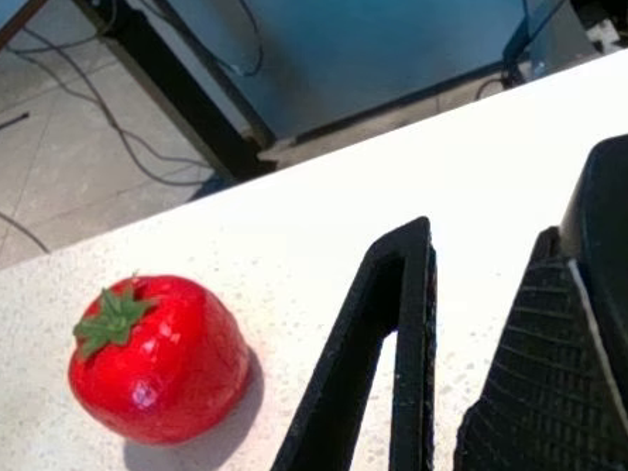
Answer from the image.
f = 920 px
distance camera to point (486, 61): 185.2 centimeters
point (192, 416) camera range: 40.8 centimeters
spatial distance point (349, 58) to point (175, 430): 154.3 centimeters
depth reading for point (349, 58): 188.3 centimeters
